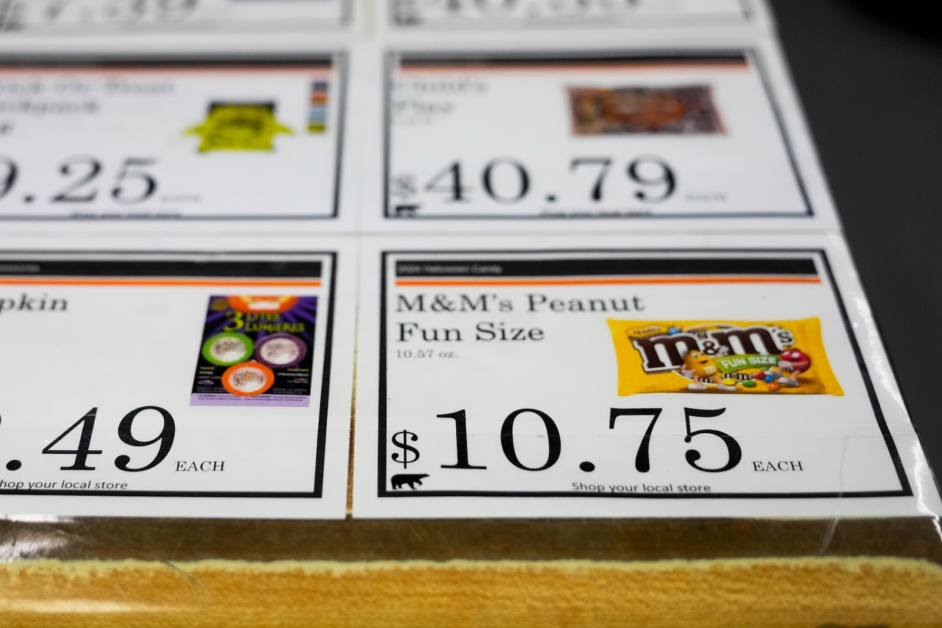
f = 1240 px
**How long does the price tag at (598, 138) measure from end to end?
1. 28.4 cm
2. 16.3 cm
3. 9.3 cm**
3

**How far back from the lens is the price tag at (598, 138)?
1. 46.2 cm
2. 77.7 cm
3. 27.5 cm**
3

